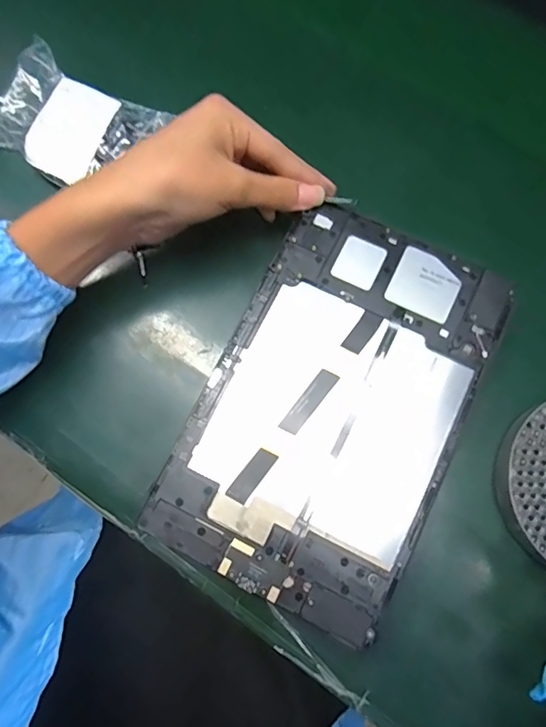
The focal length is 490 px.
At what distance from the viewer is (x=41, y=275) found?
0.281 meters

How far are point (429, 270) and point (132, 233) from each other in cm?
18.9

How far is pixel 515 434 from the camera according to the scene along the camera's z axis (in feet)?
0.999

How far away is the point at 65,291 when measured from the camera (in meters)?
0.300

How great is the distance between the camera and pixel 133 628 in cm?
39.6

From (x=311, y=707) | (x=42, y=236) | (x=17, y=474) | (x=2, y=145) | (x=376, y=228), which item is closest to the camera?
(x=42, y=236)

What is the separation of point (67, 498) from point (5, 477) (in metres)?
0.730

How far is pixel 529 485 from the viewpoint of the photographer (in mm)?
298

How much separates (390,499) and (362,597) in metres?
0.055

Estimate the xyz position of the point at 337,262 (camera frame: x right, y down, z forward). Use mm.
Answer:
(42, -66, 320)

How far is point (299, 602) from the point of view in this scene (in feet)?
0.890

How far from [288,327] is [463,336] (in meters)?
0.109

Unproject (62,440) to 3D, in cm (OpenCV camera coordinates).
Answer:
(-14.0, 5.1, 32.4)

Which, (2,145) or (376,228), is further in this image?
(2,145)

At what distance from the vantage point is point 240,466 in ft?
0.958

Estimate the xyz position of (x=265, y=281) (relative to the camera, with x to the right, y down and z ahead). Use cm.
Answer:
(-0.5, -5.3, 31.8)

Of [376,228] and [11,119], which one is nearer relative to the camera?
[376,228]

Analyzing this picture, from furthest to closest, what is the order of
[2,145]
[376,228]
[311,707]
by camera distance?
1. [311,707]
2. [2,145]
3. [376,228]

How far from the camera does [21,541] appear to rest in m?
0.414

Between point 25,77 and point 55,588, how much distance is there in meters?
0.383

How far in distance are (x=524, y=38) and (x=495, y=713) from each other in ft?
1.865

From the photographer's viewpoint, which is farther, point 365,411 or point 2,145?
point 2,145

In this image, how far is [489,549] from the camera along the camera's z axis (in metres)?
0.292
